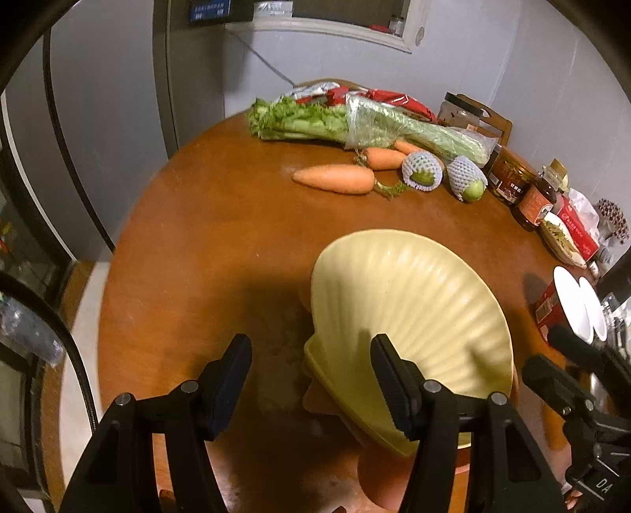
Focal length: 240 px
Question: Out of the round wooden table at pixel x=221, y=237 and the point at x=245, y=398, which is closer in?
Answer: The point at x=245, y=398

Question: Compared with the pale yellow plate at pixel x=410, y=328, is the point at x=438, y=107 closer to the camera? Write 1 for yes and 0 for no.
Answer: 0

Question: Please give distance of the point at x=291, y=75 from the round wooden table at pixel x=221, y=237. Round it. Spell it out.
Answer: Forty-seven inches

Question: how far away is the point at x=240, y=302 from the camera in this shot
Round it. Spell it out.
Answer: Seven inches

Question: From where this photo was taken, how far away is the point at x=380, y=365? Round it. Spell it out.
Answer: Four inches

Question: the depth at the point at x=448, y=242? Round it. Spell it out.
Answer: Ten inches

